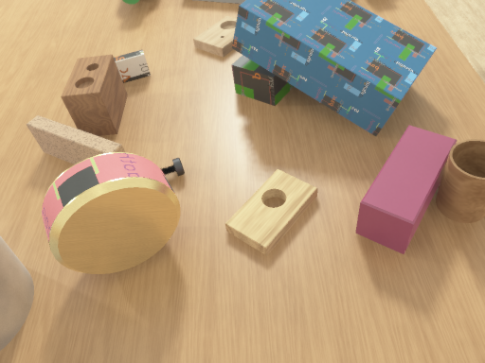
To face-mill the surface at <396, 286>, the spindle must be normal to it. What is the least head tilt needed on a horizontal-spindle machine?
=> Around 90 deg.
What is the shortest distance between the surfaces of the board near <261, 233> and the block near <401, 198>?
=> Around 0.040 m.
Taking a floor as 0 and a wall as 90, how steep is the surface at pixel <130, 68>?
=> Around 90 deg.
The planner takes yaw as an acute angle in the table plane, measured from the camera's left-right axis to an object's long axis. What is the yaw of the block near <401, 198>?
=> Around 55 deg.
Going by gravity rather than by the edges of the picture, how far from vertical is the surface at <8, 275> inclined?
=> Around 3 deg.
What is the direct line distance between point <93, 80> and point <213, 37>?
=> Around 0.162 m.
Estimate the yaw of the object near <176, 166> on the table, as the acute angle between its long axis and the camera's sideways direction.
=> Around 21 deg.
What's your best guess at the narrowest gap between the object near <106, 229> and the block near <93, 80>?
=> Around 0.120 m.
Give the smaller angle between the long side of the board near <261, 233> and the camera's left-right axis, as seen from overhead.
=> Around 51 deg.
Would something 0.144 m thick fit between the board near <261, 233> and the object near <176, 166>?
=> Nope.
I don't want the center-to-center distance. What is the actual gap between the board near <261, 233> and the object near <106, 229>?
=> Around 0.034 m.
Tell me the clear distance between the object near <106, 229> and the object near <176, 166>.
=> Around 0.038 m.
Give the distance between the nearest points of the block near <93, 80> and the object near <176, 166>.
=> Around 0.077 m.
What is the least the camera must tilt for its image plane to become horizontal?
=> Around 43 deg.
